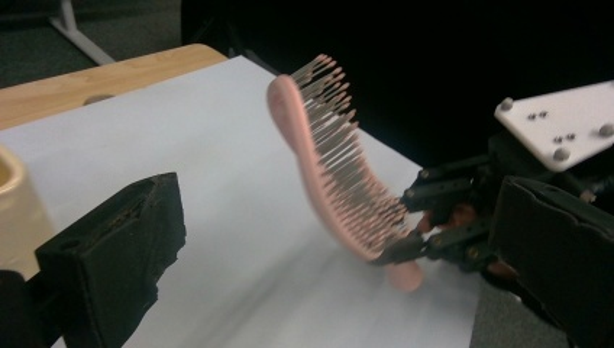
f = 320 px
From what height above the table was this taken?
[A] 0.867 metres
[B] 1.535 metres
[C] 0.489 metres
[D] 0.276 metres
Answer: D
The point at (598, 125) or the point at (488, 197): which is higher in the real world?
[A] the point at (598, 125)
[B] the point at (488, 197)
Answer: A
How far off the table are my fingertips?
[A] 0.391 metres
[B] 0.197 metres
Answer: B
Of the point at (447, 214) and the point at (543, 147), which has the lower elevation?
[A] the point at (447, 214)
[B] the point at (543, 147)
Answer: A
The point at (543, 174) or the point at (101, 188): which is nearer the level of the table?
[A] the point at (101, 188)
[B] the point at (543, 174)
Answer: A
